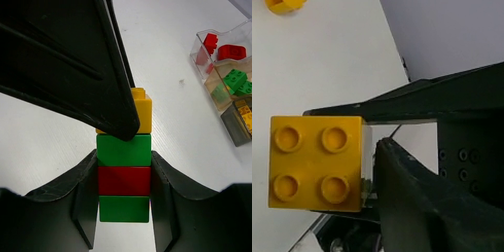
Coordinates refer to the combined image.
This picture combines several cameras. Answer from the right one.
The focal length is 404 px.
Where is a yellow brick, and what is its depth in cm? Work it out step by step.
Location: (316, 164)
Edge pixels: (321, 115), (321, 212)
Apparent span = 212 - 115 = 97 px
Physical span: about 3.2 cm
Depth = focal length * physical span / apparent span = 404 * 3.2 / 97 = 13.3 cm
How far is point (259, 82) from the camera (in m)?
0.484
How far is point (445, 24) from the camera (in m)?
0.711
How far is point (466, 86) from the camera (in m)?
0.157
